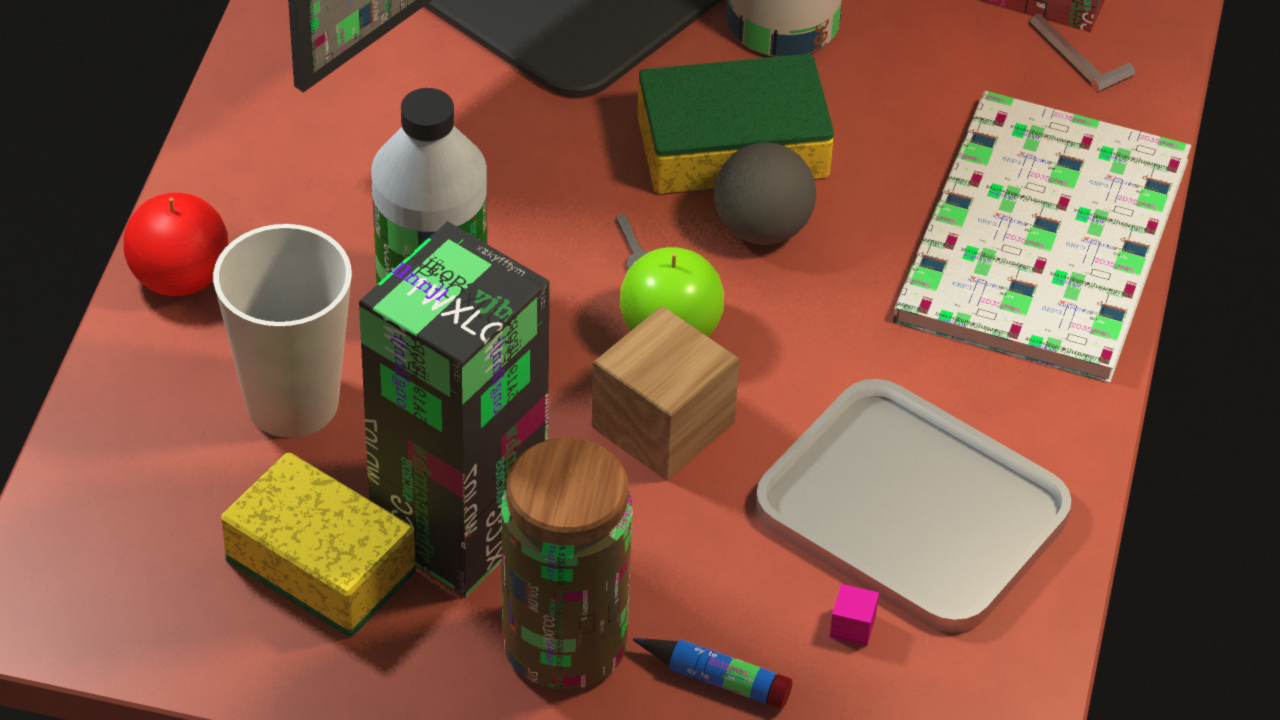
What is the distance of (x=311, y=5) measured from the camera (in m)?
2.066

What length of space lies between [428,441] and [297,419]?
16.3 centimetres

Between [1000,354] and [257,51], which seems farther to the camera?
[257,51]

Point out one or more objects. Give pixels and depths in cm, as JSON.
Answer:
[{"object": "book", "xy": [1043, 236], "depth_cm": 213.4}, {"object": "tray", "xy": [913, 504], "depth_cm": 200.8}]

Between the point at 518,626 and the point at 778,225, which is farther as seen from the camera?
the point at 778,225

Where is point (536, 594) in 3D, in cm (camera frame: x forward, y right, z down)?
(185.4, -5.5, 12.4)

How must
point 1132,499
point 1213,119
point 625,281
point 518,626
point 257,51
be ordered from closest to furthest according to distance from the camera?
point 518,626, point 625,281, point 257,51, point 1132,499, point 1213,119

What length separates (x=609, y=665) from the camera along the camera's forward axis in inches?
75.37

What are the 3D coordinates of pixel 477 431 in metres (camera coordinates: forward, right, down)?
(1.865, -0.087, 0.038)

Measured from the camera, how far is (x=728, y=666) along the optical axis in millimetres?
1912

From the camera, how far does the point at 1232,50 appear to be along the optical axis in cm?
354.9

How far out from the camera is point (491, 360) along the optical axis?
72.28 inches

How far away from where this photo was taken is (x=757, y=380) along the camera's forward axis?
207.1 centimetres

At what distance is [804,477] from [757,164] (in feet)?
0.670

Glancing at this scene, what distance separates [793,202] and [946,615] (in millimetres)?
294

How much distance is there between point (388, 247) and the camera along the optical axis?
2029mm

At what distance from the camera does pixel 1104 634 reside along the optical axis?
3063 millimetres

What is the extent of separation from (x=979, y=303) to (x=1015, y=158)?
12.5 cm
